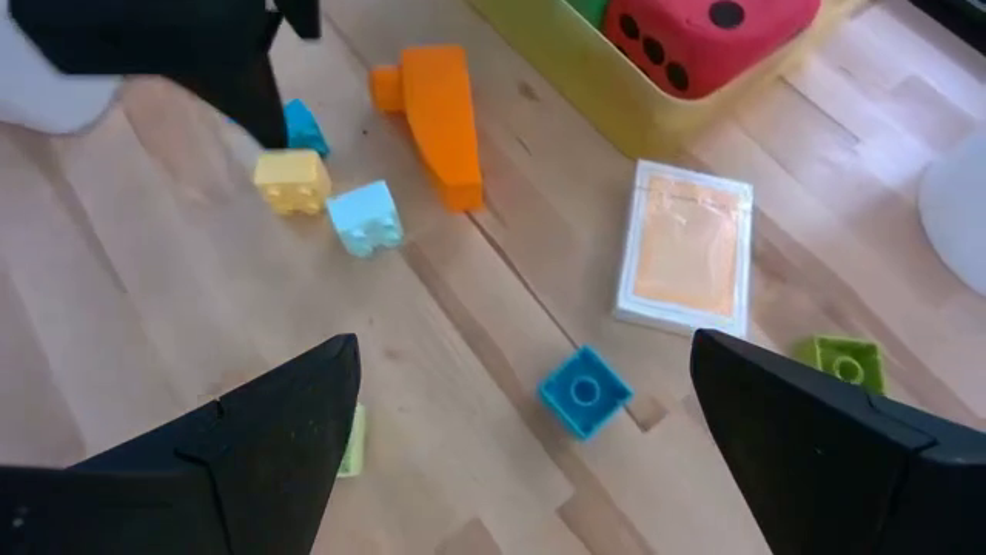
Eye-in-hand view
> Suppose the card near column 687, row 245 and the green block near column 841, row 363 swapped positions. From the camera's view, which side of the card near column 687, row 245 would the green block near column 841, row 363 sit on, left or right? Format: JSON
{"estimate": "left"}
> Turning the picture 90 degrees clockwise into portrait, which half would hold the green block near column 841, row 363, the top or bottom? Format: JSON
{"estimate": "bottom"}
